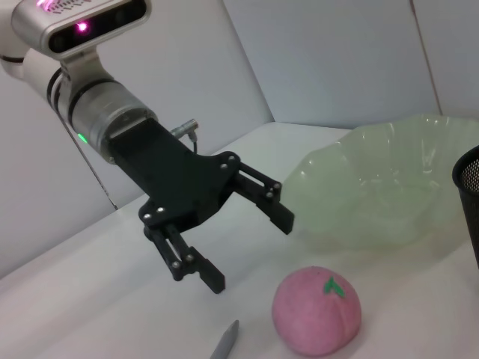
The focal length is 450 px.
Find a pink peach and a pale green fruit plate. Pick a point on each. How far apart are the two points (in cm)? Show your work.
Pink peach: at (316, 310), depth ≈ 33.0 cm
Pale green fruit plate: at (382, 188), depth ≈ 51.7 cm
Offset across the image ≈ 13.5 cm
Depth offset = 51.7 − 33.0 = 18.7 cm
Straight-line distance = √(offset across the image² + depth offset²) = √(13.5² + 18.7²) = 23.1 cm
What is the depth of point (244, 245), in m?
0.540
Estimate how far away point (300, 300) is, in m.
0.338
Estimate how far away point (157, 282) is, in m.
0.546
